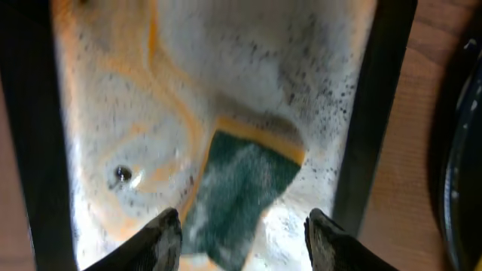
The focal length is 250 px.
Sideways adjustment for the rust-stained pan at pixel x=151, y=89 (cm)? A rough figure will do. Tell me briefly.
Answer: Roughly 5 centimetres to the left.
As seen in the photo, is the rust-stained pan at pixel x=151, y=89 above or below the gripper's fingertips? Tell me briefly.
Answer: The rust-stained pan at pixel x=151, y=89 appears above the gripper's fingertips in the photo.
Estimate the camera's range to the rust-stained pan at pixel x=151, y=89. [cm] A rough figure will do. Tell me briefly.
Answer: Maybe 14 centimetres.
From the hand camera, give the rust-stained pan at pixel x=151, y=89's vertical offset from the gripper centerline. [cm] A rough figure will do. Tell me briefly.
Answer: Moving 3 centimetres up aligns it.
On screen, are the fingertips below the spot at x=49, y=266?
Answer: No.
